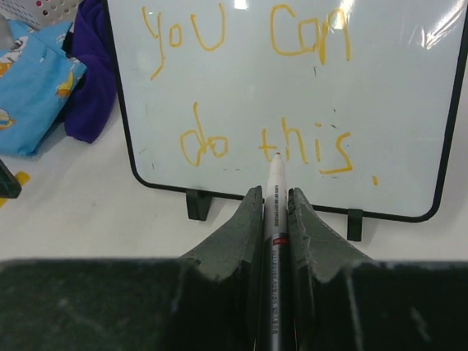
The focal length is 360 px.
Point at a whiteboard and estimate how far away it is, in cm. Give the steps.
Location: (290, 58)
Endpoints: (119, 88), (460, 88)
Size in the image = 460 - 119 = 341 px
True size: about 29.6 cm
Distance = focal length * true size / size in the image = 360 * 29.6 / 341 = 31.2 cm
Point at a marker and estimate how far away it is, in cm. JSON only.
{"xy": [273, 297], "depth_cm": 9.5}
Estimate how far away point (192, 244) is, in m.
0.354
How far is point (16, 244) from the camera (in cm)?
37.6
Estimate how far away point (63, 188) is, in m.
0.407
